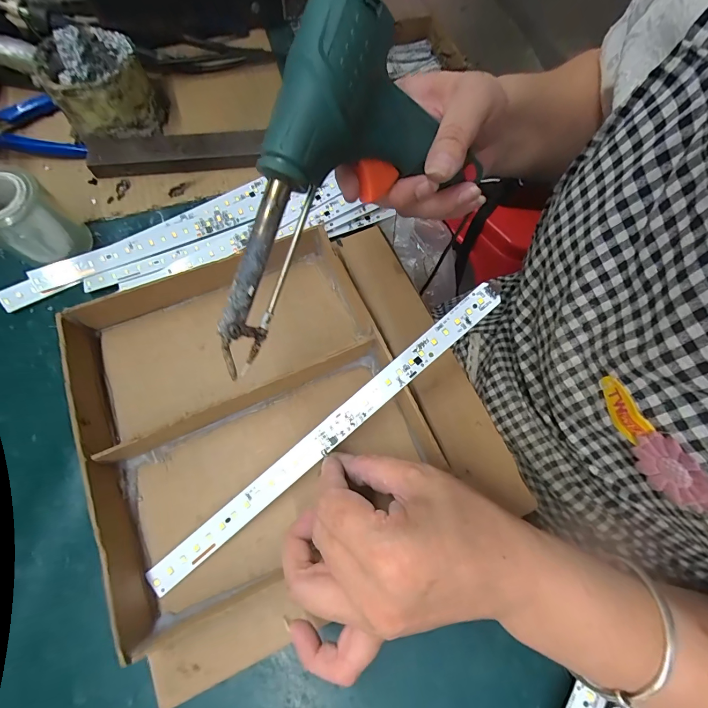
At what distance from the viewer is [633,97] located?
195 mm

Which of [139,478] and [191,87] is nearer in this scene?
[139,478]

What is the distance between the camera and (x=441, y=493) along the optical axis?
18.5cm

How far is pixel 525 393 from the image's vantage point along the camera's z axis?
12.45 inches

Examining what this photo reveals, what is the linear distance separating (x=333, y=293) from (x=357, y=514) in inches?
7.08

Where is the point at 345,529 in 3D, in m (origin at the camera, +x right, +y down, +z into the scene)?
(-0.004, 0.081, 0.167)

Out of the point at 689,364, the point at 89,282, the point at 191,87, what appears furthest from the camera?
the point at 191,87

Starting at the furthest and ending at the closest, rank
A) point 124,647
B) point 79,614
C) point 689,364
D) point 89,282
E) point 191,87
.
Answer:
point 191,87 → point 89,282 → point 79,614 → point 124,647 → point 689,364

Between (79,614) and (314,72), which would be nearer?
(314,72)

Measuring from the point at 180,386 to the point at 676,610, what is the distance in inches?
12.74

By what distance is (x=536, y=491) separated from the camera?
0.972 feet

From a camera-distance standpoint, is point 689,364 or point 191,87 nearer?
point 689,364

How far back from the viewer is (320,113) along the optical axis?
0.168 meters

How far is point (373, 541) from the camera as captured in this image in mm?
158

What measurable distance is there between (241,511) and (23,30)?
51.5cm

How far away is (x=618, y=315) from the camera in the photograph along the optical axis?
0.641 feet

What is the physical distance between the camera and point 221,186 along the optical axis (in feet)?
1.091

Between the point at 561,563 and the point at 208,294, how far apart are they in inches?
11.38

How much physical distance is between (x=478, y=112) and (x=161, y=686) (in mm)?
371

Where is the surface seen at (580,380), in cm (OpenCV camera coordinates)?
(13.8, 1.6, 22.1)

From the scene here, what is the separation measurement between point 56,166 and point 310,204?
0.981 ft

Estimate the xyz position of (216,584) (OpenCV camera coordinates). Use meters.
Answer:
(-0.085, 0.143, 0.223)

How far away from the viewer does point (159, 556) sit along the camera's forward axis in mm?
226
